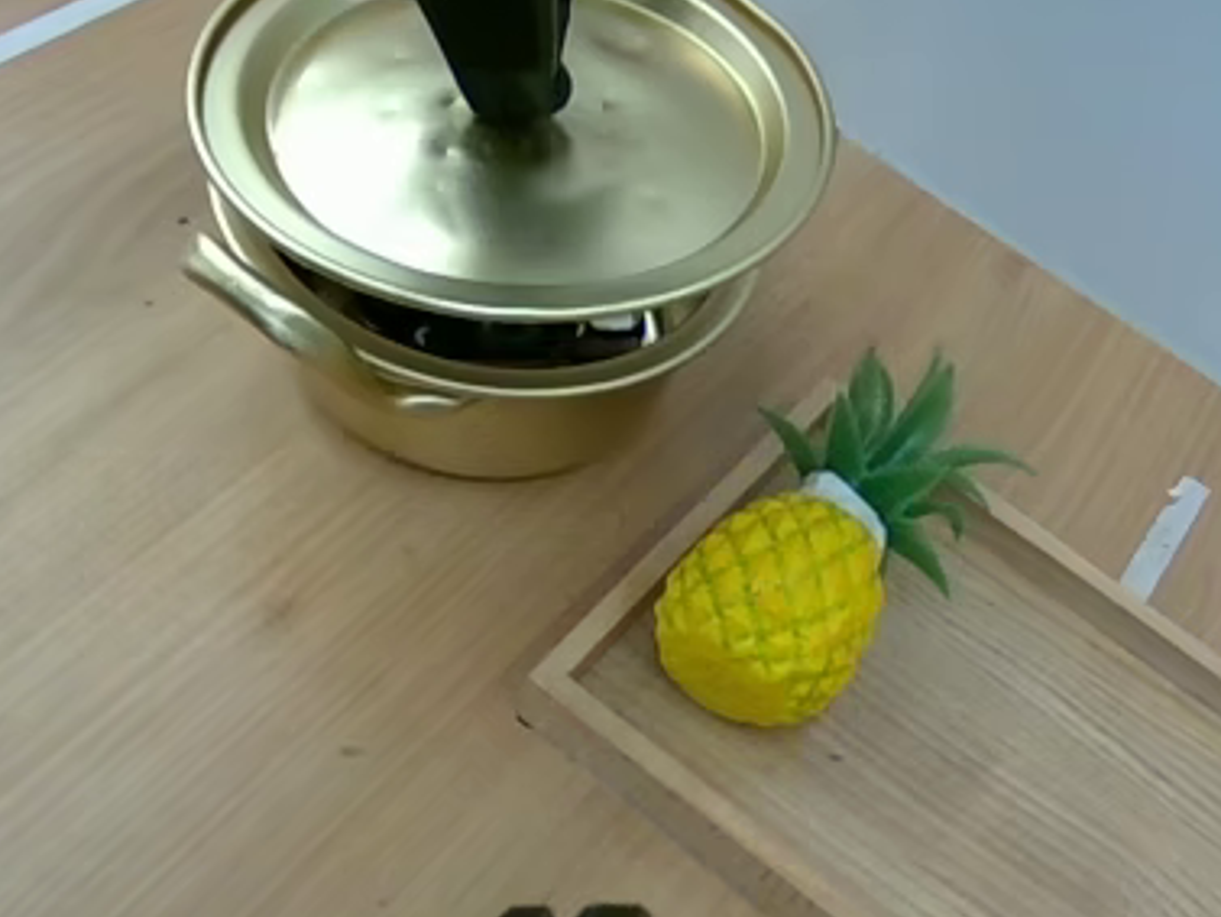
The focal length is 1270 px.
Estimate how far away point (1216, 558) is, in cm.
46.6
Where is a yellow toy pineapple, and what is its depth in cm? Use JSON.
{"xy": [765, 614], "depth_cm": 33.1}
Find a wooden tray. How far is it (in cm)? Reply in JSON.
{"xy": [1099, 863], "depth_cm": 37.9}
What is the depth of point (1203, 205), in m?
0.474
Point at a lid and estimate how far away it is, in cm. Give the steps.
Location: (681, 166)
Opposite edges: (198, 151), (828, 107)
Apparent span = sqrt((828 - 198)^2 + (151 - 107)^2) = 632 px
Real span: about 17.6 cm
Distance from the camera = focal length * real span / apparent span = 1270 * 17.6 / 632 = 35.4 cm
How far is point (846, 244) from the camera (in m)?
0.509
